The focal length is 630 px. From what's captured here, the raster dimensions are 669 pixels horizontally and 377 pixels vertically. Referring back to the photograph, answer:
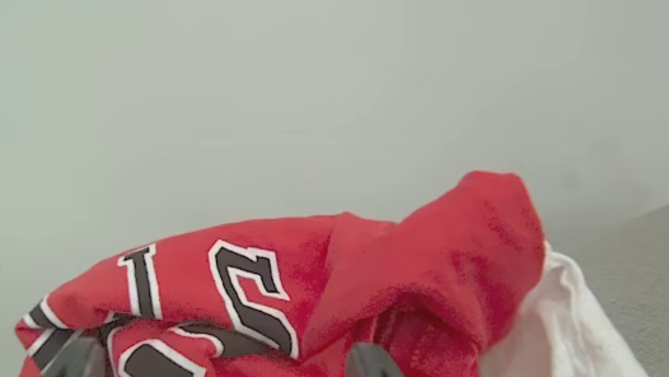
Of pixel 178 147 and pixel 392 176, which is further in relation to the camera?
pixel 392 176

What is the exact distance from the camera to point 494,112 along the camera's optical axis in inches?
27.75

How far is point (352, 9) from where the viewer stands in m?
0.58

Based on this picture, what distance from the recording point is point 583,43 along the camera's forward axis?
75.5 cm

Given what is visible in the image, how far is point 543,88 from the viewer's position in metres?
0.74

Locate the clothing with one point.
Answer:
(412, 257)

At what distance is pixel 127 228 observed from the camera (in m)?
0.50

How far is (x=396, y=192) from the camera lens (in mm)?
657

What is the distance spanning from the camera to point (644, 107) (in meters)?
0.86

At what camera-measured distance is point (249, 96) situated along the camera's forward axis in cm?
53.9

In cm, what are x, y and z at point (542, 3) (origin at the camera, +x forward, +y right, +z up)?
(70.4, 20.0, 17.8)

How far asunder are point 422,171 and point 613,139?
0.30 m

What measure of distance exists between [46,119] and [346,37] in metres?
0.27

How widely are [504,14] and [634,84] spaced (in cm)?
24.5

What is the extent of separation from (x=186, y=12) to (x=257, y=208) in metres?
0.17

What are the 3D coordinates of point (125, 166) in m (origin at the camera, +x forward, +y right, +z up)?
(0.488, -0.166, 0.019)
